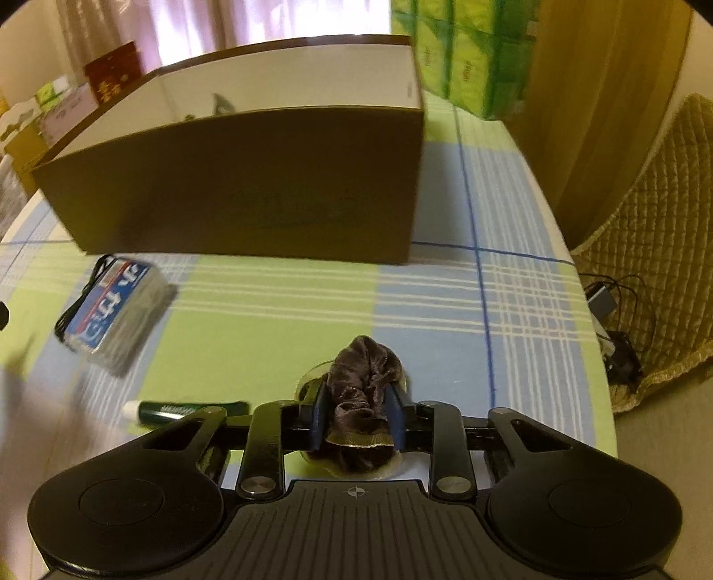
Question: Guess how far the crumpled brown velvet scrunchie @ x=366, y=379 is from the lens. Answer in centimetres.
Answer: 13.0 centimetres

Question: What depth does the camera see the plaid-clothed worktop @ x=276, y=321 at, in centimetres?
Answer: 21.4 centimetres

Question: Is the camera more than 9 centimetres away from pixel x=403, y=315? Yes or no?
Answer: yes

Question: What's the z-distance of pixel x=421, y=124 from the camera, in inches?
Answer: 5.7 inches

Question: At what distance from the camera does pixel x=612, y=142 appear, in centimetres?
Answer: 51.3 centimetres

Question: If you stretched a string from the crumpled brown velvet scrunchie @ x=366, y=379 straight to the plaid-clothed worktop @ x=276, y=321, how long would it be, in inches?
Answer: 4.1 inches

